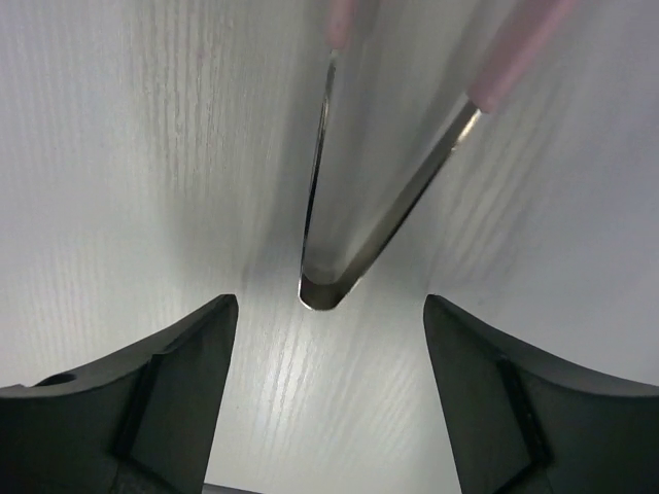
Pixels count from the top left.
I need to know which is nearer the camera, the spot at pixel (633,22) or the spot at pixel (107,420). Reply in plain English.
Going with the spot at pixel (107,420).
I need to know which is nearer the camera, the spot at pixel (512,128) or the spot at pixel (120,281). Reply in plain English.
Going with the spot at pixel (512,128).
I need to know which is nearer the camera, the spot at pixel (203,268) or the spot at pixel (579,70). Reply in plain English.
Going with the spot at pixel (579,70).
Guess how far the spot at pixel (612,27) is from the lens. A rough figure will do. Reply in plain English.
104 mm.
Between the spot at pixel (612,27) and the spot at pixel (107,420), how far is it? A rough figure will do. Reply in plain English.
Roughly 146 mm.
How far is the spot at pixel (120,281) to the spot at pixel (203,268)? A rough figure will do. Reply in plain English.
Approximately 35 mm.
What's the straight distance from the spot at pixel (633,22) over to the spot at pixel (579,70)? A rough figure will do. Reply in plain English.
It's about 15 mm.
